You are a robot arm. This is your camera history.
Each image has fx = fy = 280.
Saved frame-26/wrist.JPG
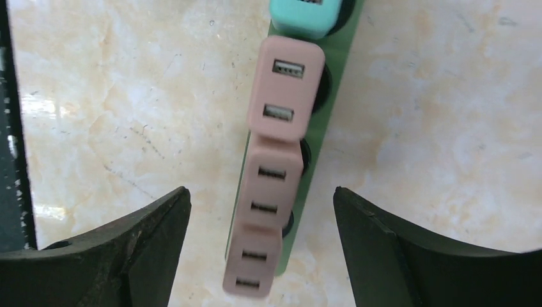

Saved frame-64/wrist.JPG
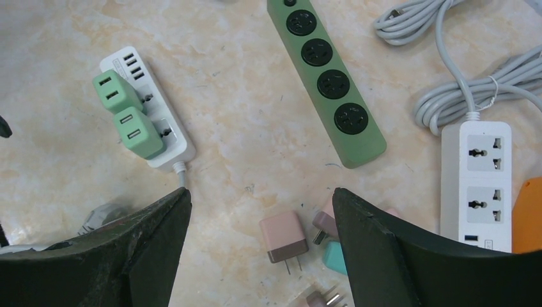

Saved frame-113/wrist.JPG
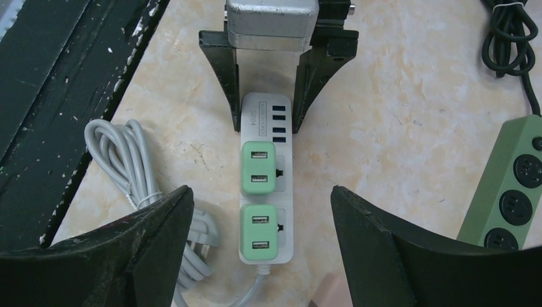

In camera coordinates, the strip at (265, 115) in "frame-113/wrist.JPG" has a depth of 26.4 cm.
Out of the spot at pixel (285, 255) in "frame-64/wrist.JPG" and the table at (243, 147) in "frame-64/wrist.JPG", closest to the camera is the spot at pixel (285, 255) in "frame-64/wrist.JPG".
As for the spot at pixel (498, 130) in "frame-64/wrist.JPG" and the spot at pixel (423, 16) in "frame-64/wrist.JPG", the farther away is the spot at pixel (423, 16) in "frame-64/wrist.JPG".
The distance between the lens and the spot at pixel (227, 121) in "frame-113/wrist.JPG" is 28.9 cm.
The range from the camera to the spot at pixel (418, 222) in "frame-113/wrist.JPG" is 29.8 cm.
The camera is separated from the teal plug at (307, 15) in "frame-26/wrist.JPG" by 10.1 cm.
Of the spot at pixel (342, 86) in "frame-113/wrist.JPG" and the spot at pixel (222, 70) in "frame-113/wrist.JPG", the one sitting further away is the spot at pixel (342, 86) in "frame-113/wrist.JPG".
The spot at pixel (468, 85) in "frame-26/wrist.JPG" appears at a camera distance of 17.7 cm.
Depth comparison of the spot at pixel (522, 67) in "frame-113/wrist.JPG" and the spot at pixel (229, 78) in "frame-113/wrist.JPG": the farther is the spot at pixel (522, 67) in "frame-113/wrist.JPG".
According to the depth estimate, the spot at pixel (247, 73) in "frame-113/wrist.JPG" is 30.1 cm from the camera.
